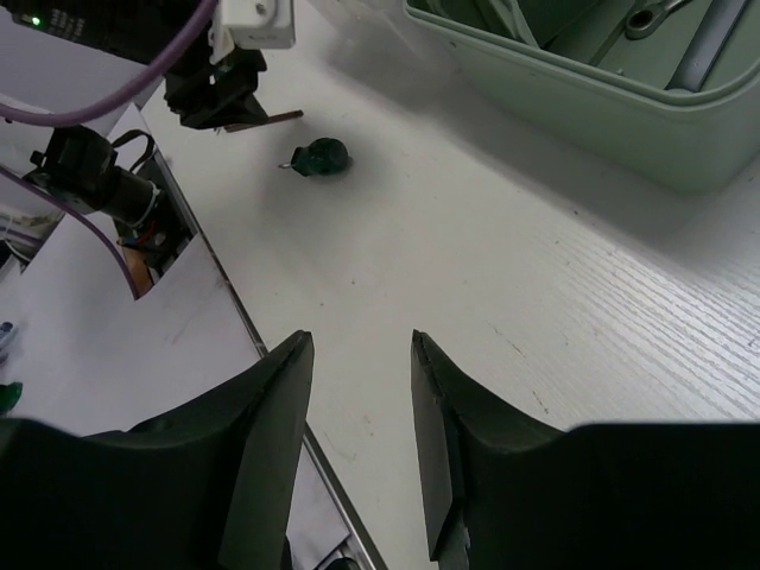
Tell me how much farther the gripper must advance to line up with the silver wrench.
258 mm.
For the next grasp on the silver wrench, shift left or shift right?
Right.
